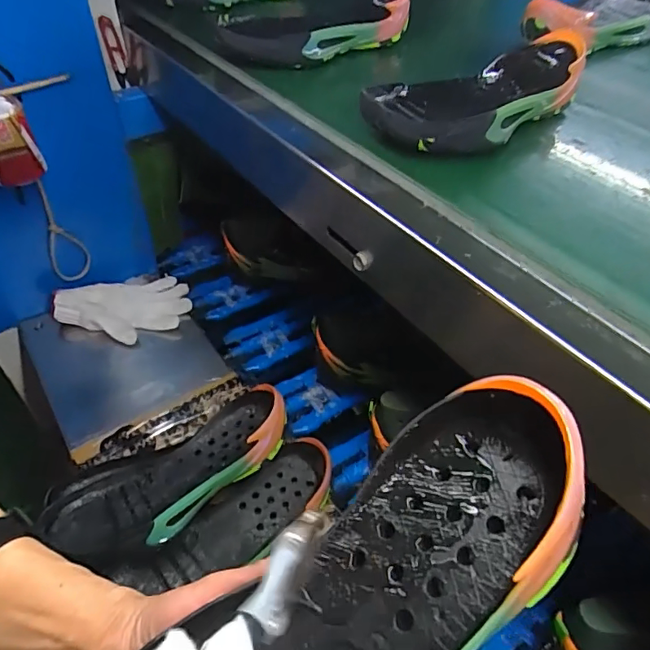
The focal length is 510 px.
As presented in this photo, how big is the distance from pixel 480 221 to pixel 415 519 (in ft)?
0.768

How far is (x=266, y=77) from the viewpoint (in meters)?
0.608

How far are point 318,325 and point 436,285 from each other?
182mm

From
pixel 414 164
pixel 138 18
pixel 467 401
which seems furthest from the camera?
pixel 138 18

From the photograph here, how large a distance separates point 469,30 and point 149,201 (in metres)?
0.640

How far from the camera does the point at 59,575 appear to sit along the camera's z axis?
11.38 inches

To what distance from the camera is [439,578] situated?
0.227 m

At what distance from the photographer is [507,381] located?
22.7 centimetres

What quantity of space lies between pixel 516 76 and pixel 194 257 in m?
0.648

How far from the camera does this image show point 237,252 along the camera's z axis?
0.873m

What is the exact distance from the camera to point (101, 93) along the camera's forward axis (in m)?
0.687

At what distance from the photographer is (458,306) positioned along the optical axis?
0.622 metres

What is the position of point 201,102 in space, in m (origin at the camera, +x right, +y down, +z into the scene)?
(-0.142, -0.257, 0.586)

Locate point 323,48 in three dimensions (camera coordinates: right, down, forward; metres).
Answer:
(-0.001, -0.326, 0.599)

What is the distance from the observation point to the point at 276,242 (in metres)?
0.824

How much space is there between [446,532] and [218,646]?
0.112 meters

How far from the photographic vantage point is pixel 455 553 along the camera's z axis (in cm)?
23.1

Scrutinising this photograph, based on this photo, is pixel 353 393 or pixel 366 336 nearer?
pixel 366 336

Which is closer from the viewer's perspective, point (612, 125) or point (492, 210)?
point (492, 210)

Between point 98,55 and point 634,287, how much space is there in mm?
669

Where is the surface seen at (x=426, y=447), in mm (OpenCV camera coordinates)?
(51, 61, 255)

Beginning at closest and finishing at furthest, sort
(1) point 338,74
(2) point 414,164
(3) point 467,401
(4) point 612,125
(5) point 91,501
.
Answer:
(3) point 467,401 < (2) point 414,164 < (4) point 612,125 < (5) point 91,501 < (1) point 338,74

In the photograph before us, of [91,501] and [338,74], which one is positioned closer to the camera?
[91,501]
